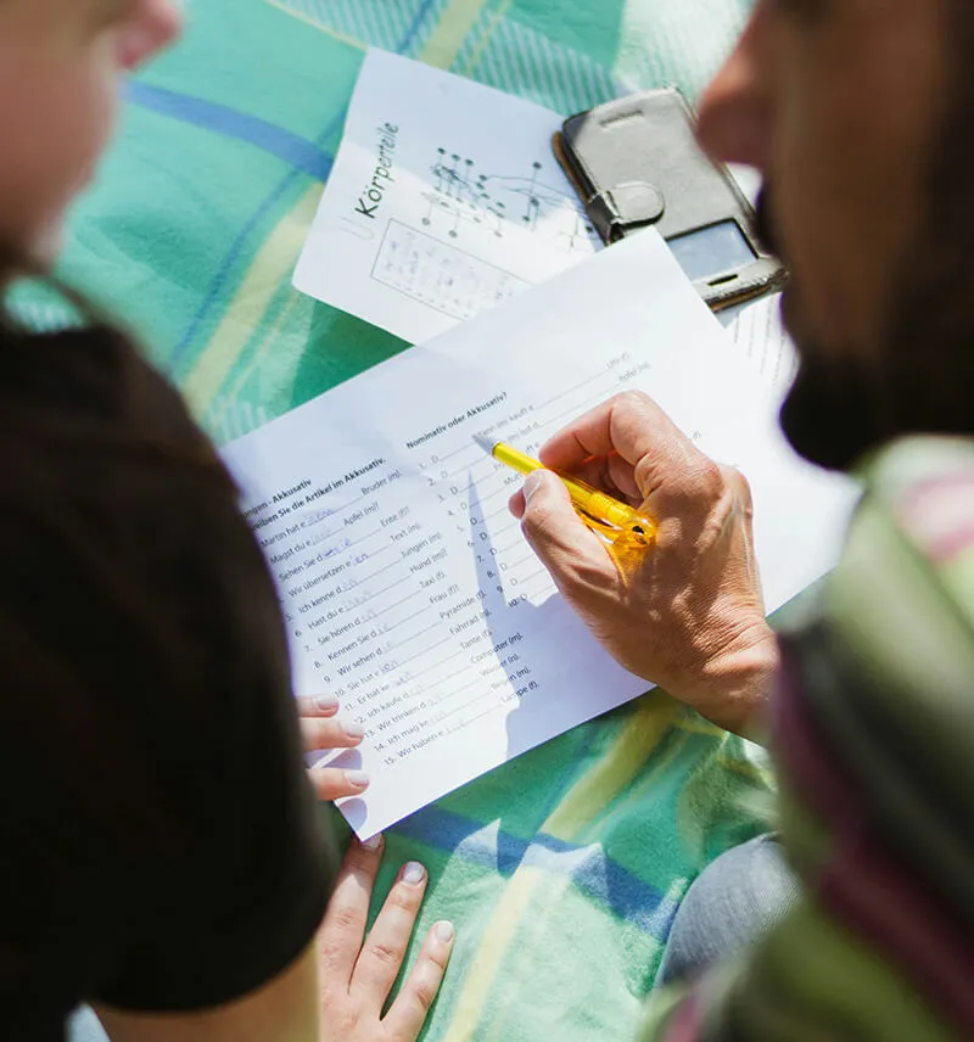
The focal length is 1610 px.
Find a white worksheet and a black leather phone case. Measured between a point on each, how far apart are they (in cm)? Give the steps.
White worksheet: pixel (449, 528), depth ≈ 74.4 cm
Black leather phone case: pixel (659, 183), depth ≈ 80.3 cm
Gap across the image ≈ 20.1 cm
Depth gap = 80.3 - 74.4 = 5.9 cm
Straight-line distance = √(gap across the image² + depth gap²) = √(20.1² + 5.9²) = 20.9 cm
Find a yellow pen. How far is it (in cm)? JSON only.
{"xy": [581, 498], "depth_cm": 72.3}
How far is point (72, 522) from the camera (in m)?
0.501
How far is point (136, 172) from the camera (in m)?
0.797
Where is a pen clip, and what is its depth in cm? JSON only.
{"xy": [613, 532], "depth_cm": 71.8}
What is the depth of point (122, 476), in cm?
51.0
